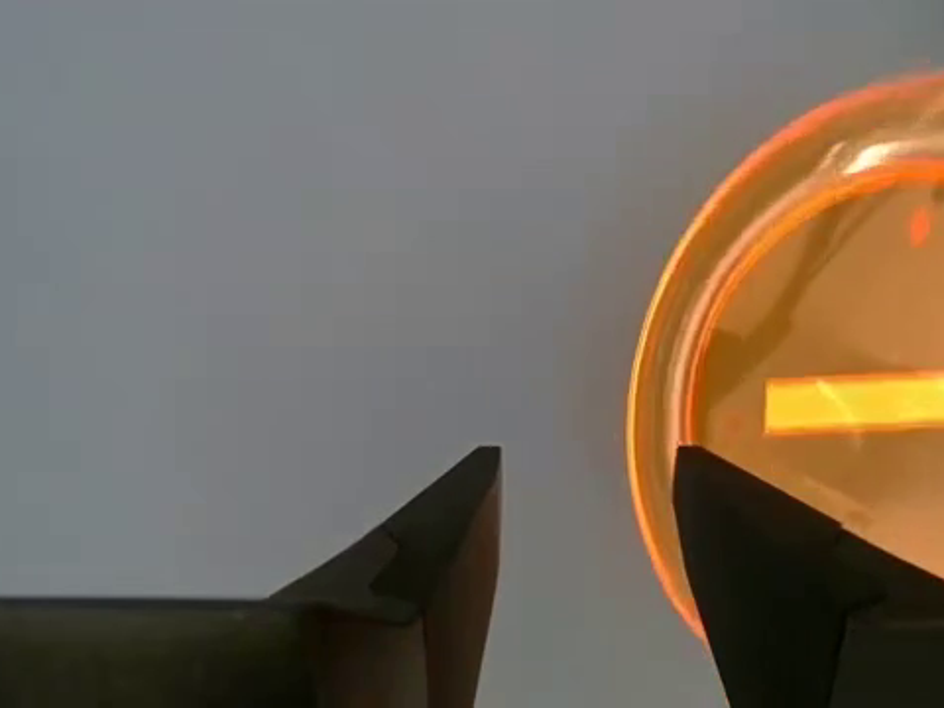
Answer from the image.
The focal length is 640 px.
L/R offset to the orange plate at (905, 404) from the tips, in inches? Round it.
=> Right: 3 inches
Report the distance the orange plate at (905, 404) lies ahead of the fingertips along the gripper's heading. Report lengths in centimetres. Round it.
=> ~5 centimetres
